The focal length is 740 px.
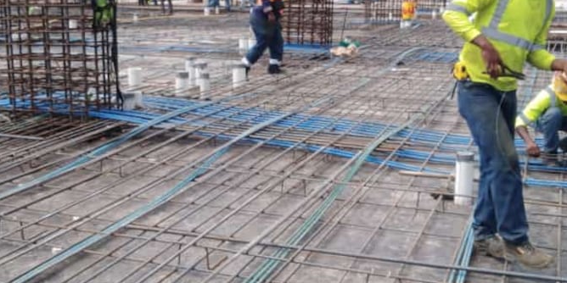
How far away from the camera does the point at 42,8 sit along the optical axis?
6741 mm

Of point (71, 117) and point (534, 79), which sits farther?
point (534, 79)

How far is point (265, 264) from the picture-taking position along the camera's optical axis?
3.76 m

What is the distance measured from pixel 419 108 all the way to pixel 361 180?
2.77 metres

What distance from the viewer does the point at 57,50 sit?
8873 mm

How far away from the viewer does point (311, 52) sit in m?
12.6

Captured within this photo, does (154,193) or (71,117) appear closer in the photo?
(154,193)

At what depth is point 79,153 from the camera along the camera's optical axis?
228 inches

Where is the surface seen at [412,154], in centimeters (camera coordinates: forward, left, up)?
(594, -103, -10)

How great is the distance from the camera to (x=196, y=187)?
5106mm

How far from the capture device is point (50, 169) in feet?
17.9

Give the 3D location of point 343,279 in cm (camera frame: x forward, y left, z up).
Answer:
(368, -29, -68)

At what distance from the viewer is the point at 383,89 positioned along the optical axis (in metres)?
9.04

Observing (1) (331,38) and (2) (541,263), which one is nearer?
(2) (541,263)

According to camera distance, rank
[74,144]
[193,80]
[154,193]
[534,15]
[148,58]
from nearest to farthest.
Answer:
[534,15]
[154,193]
[74,144]
[193,80]
[148,58]

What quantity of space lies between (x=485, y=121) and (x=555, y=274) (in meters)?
0.83

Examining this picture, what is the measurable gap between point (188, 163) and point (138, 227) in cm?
151

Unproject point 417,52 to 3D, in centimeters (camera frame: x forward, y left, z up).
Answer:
(1271, -230, 153)

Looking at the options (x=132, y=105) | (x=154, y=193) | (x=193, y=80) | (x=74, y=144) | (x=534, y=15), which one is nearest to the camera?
(x=534, y=15)

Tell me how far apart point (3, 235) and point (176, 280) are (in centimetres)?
120

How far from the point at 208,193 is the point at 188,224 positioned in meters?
0.63

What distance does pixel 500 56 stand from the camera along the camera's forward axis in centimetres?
366

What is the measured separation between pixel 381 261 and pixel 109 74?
4091 millimetres
